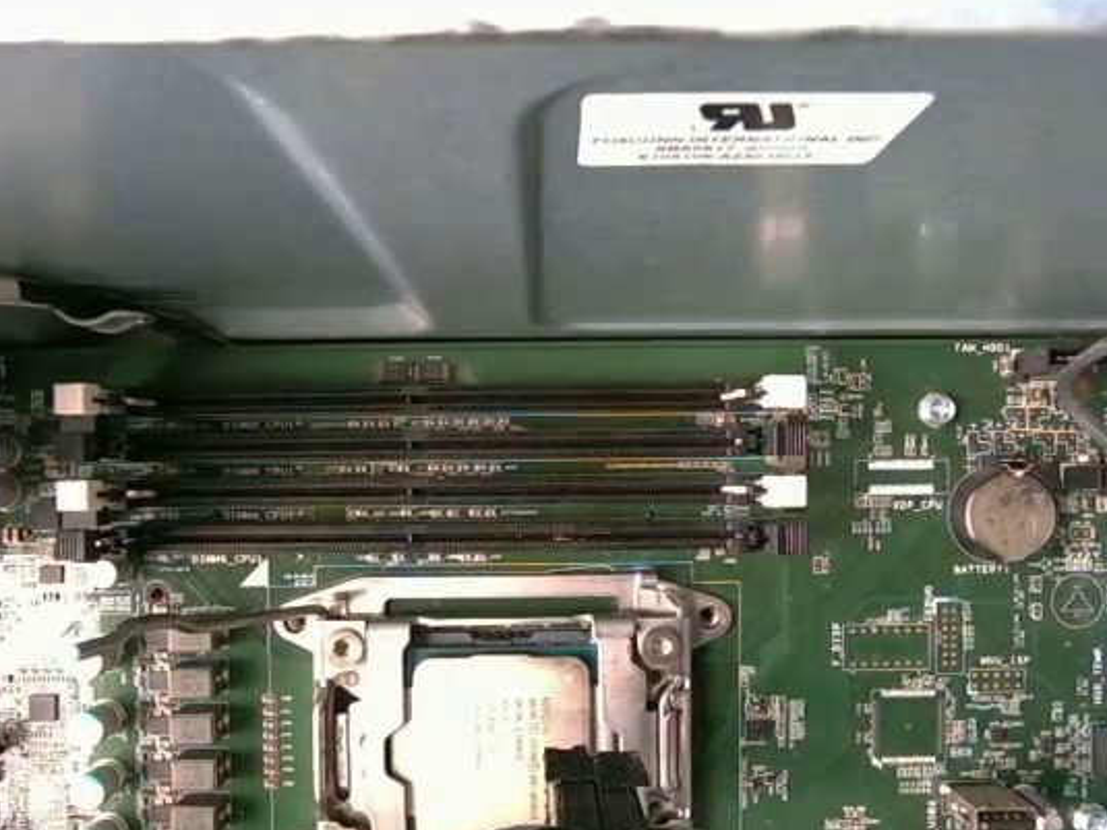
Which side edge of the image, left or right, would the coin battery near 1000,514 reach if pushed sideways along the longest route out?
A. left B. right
A.
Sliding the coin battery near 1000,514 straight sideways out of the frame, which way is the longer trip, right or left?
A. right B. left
B.
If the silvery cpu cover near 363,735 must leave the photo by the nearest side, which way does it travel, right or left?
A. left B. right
A.
